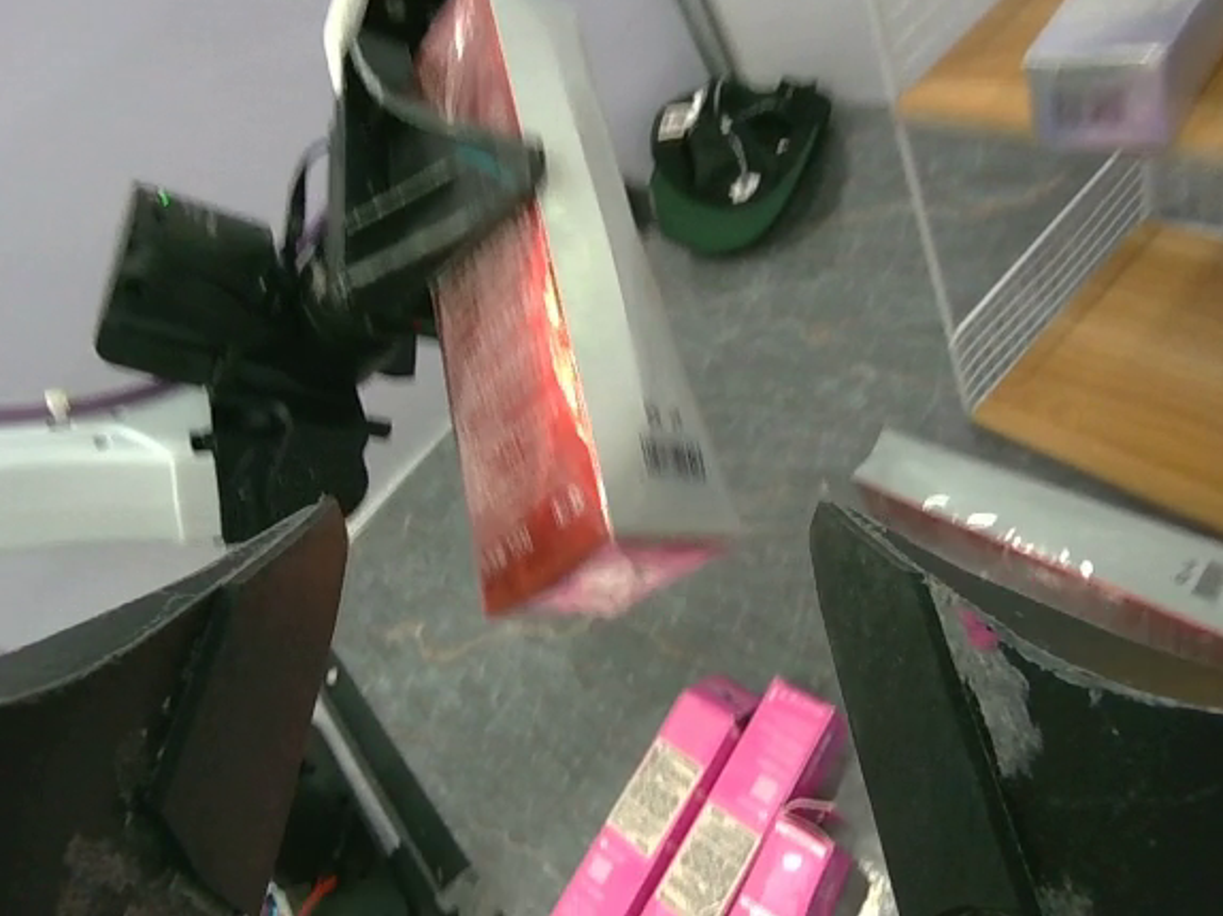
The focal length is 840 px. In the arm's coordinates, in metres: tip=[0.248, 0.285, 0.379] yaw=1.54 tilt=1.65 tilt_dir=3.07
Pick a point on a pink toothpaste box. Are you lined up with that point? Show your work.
Pink toothpaste box: pixel (623, 865)
Spot straight below the gripper: below the image
Gap right in the image ≈ -0.145 m
Gap up in the image ≈ 0.051 m
Image right, in the arm's axes = (cos(yaw), sin(yaw)) = (cos(1.54), sin(1.54)) = (0.031, 1.000)
Image up, in the arm's axes = (-sin(yaw), cos(yaw)) = (-1.000, 0.031)
Move = gap right × image right + gap up × image up = -0.145 × (0.031, 1.000) + 0.051 × (-1.000, 0.031) = (-0.055, -0.143) m
New position = tip + move = (0.248, 0.285) + (-0.055, -0.143) = (0.193, 0.142) m
Distance to move = √((-0.055)² + (-0.143)²) = 0.153 m
Lined up (within 0.02 m)? 0.153 ≥ 0.02, so no
